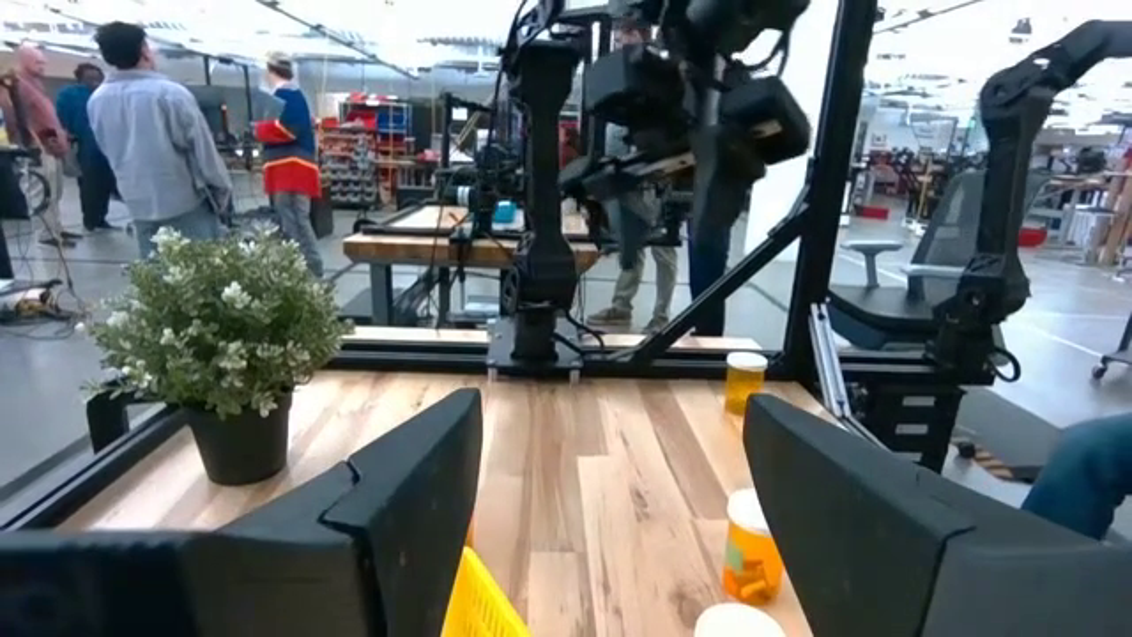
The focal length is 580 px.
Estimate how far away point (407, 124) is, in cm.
424.2
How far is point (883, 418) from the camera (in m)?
0.782
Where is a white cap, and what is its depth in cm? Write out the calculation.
Location: (745, 510)
Endpoints: (737, 491), (752, 531)
Apparent span = √((752 - 737)² + (531 - 491)²) = 43 px
Actual span ≈ 2.8 cm
Distance from the camera = focal length × actual span / apparent span = 580 × 2.8 / 43 = 37.8 cm
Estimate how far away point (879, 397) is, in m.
0.771
